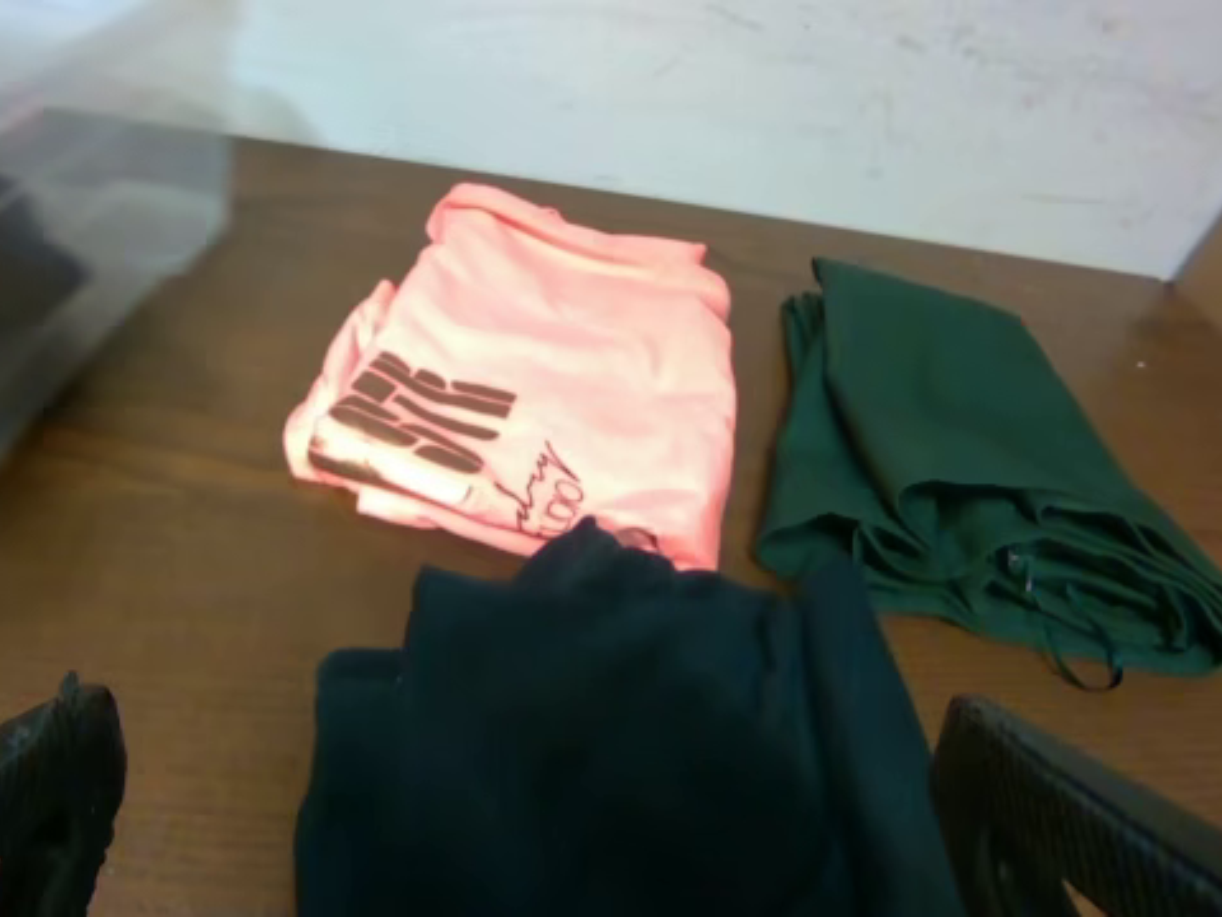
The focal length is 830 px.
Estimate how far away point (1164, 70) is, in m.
0.545
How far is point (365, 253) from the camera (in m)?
0.478
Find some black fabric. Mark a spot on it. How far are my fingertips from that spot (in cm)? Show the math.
Where the fingertips would meet: at (522, 758), depth ≈ 9.5 cm
Black fabric: at (625, 747), depth ≈ 24.2 cm
Forward = object depth − fingertip depth = 24.2 − 9.5 = 14.7 cm
Right of the fingertips ≈ 3.0 cm
Down from the fingertips ≈ 5.1 cm
Distance = √(forward² + right² + down²) = √(14.7² + 3.0² + 5.1²) = 15.8 cm
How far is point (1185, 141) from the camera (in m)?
0.575
